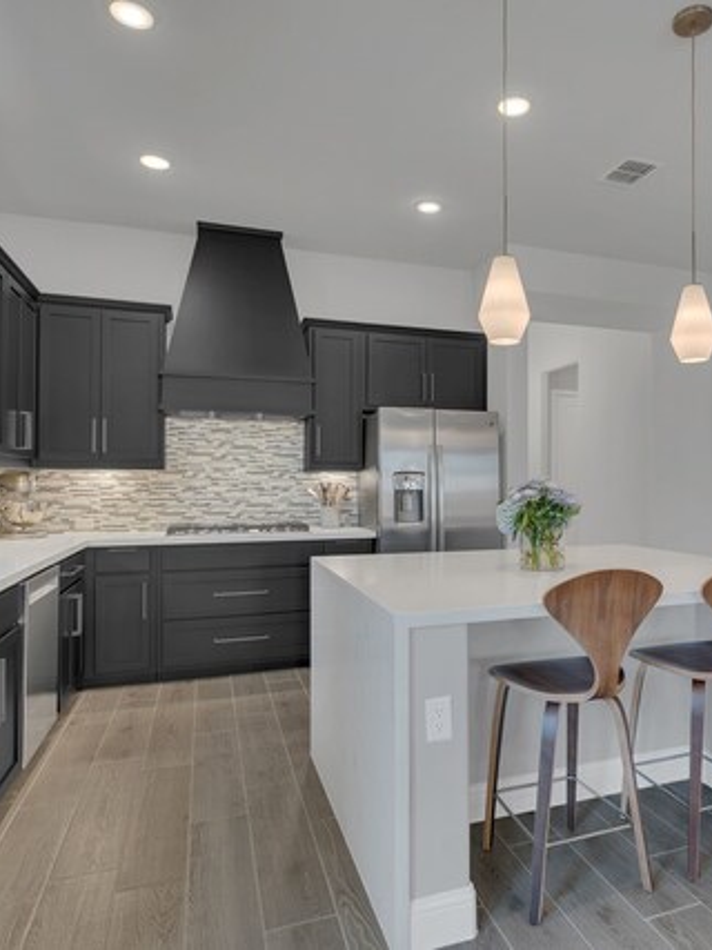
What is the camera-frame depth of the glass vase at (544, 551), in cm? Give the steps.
Opposite edges: (519, 553), (564, 553)
Actual size parallel to the image plane ≈ 16.8 cm
Size in the image = 564 - 519 = 45 px
Focal length ≈ 690 px
Depth = focal length × actual size / size in the image = 690 × 16.8 / 45 = 257.6 cm
